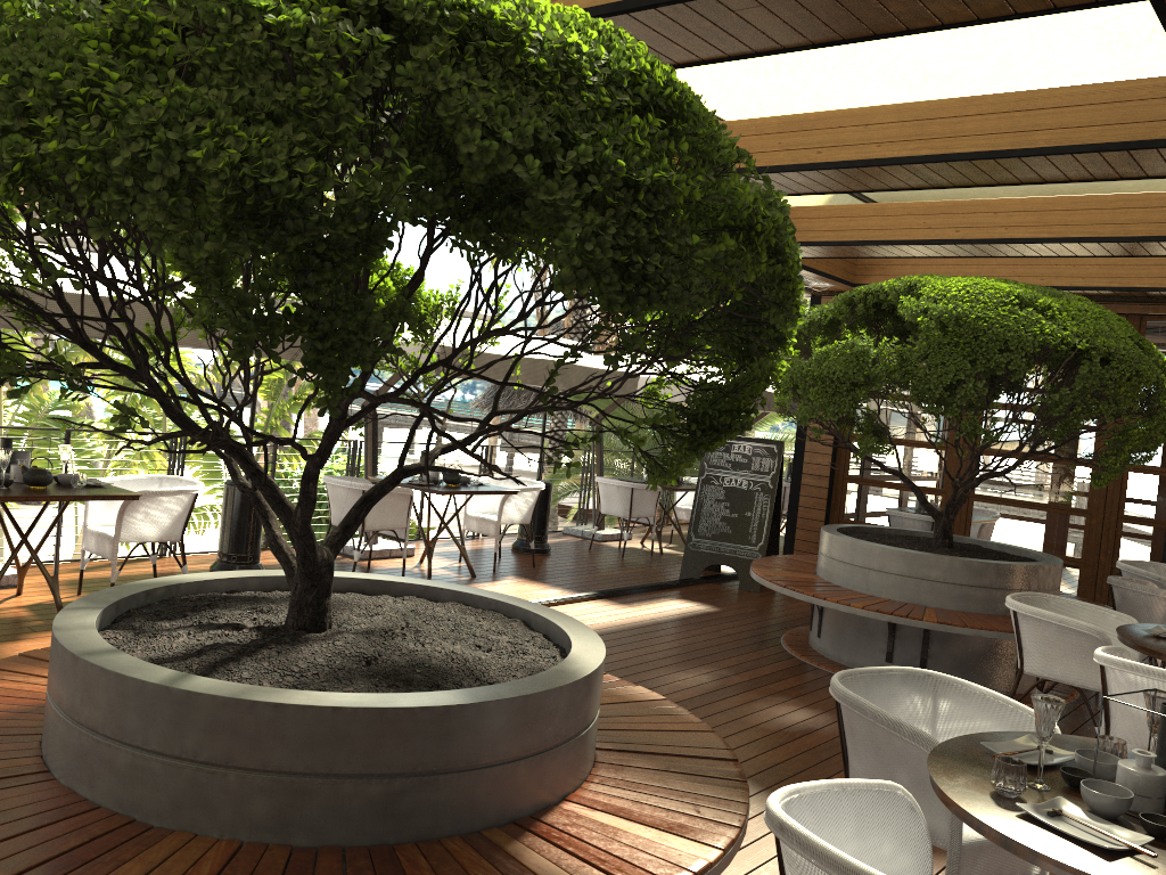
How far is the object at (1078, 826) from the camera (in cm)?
229.6
